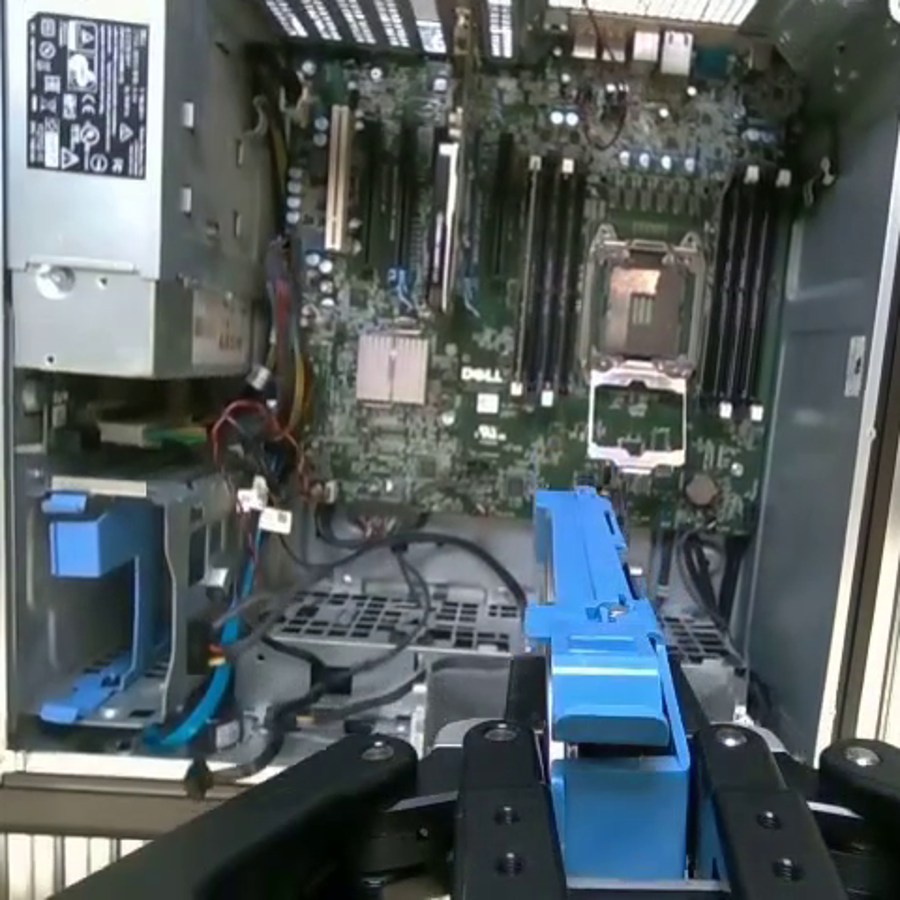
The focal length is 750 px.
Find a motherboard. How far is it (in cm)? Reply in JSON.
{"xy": [533, 248], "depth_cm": 47.9}
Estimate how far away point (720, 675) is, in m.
0.435
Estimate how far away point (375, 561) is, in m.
0.516
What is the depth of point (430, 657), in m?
0.423
